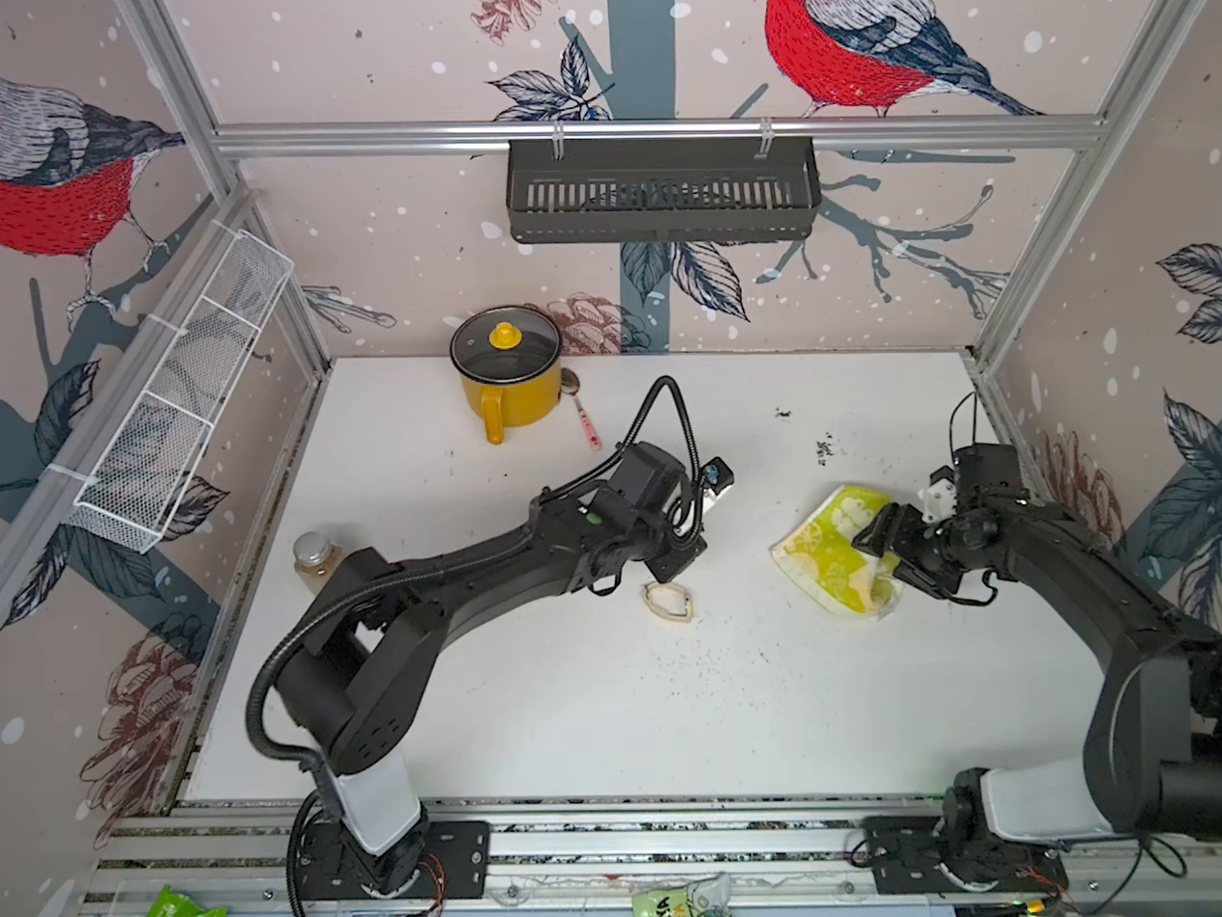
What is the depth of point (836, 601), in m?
0.909
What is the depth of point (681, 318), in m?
1.222
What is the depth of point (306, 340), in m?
1.207
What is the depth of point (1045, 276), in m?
1.110
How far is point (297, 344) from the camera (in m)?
1.208
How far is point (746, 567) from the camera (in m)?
0.968
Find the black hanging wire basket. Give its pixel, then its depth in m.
(657, 194), 1.062 m
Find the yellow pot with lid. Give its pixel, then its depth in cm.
(507, 358), 110.4 cm
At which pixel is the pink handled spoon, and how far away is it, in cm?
(570, 381), 118.7 cm
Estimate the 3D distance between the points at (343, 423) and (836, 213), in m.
0.859
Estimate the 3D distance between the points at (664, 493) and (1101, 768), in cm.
39.9
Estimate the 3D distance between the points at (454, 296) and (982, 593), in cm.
88.0
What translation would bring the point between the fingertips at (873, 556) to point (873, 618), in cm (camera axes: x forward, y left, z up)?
2.3, -0.9, -8.6
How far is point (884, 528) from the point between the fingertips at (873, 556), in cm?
9.4
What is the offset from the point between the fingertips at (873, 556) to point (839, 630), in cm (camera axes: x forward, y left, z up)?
1.6, 3.9, -9.9
